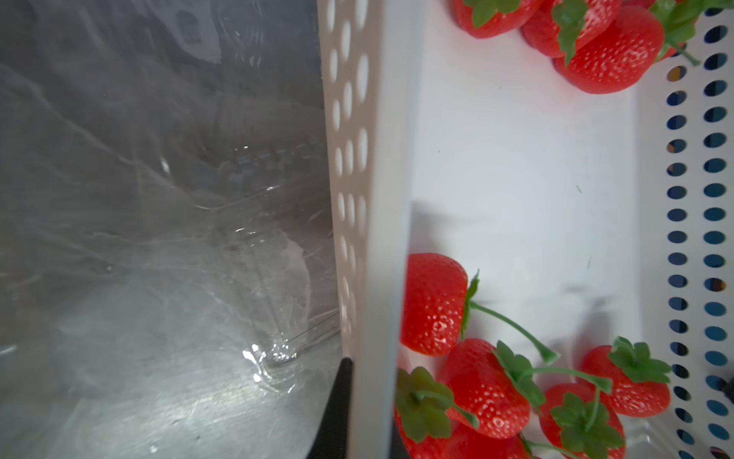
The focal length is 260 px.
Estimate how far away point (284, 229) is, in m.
0.161
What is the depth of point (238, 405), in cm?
15.7
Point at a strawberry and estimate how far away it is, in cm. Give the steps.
Pixel: (610, 64)
Edge pixels: (599, 35), (636, 82)
Apparent span = sqrt((636 - 599)**2 + (82 - 35)**2) = 60 px
Actual span ~ 3.3 cm
Depth = focal length * actual span / apparent span = 260 * 3.3 / 60 = 14.3 cm
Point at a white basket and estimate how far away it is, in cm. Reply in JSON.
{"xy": [523, 169], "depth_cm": 16.1}
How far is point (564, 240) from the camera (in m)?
0.169
